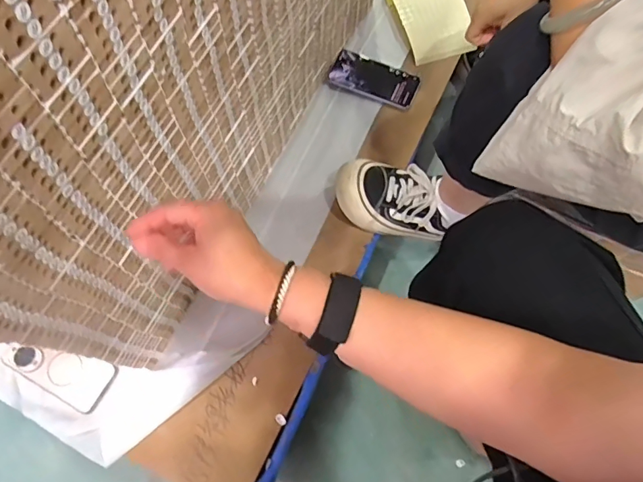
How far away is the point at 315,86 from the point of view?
888 mm

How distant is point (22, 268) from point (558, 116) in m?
0.444

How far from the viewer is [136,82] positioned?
383 mm

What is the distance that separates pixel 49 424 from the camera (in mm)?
677

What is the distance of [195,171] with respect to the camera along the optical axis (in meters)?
0.561

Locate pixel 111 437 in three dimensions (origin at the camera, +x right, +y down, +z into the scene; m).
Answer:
(-0.301, 0.282, 0.657)

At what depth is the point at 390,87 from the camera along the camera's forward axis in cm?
90.7

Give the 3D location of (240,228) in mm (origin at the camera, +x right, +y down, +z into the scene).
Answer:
(-64, -10, 365)

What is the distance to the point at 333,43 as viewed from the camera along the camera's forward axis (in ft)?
2.887

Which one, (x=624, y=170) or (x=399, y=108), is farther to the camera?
(x=399, y=108)

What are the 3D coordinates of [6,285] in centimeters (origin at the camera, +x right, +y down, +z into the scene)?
(-23.8, 3.4, 34.3)

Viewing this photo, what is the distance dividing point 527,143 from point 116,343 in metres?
0.504

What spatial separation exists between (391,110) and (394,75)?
84 mm

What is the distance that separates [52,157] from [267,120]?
0.412 m

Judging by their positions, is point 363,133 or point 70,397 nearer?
point 70,397

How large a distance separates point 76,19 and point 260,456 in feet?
1.936

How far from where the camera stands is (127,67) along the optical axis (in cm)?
36.2

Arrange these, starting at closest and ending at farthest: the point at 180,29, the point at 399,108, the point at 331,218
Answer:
1. the point at 180,29
2. the point at 331,218
3. the point at 399,108

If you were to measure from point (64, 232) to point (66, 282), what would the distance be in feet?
0.196

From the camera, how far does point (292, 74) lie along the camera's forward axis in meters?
0.736

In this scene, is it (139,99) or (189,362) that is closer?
(139,99)

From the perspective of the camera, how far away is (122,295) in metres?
0.525

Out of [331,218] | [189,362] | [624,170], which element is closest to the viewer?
[624,170]
